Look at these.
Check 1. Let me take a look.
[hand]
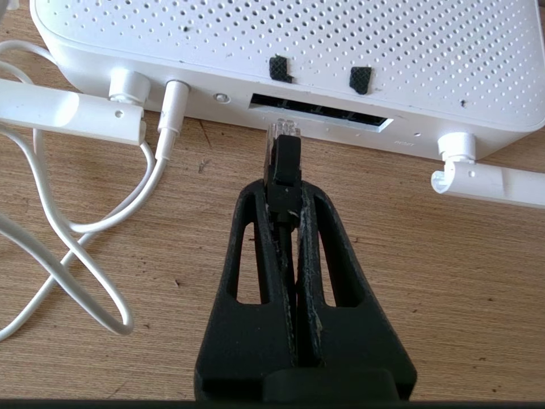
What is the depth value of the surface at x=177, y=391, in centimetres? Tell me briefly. Maybe 13.4 cm.
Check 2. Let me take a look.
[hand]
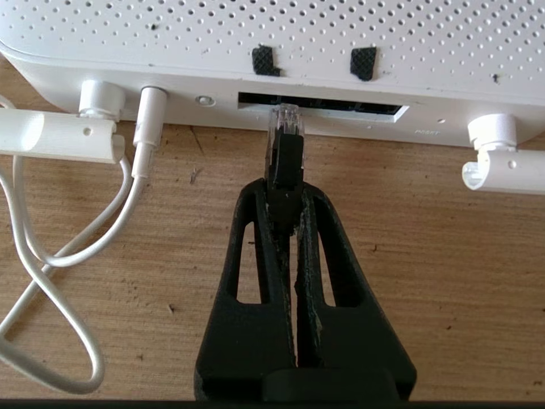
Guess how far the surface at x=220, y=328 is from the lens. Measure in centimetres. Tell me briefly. 7.6 cm or so.
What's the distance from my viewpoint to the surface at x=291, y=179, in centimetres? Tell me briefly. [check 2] Roughly 11.5 cm from the viewpoint.
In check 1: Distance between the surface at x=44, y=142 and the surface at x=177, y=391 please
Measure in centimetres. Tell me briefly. 11.2 cm or so.
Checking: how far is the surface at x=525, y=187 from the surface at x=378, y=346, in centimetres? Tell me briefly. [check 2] Just about 8.7 cm.
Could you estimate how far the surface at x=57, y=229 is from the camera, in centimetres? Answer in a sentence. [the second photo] I'd estimate 13.1 cm.
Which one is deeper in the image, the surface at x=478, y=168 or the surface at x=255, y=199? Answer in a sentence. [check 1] The surface at x=478, y=168 is more distant.
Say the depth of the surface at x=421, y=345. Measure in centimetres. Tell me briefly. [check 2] Maybe 13.4 cm.
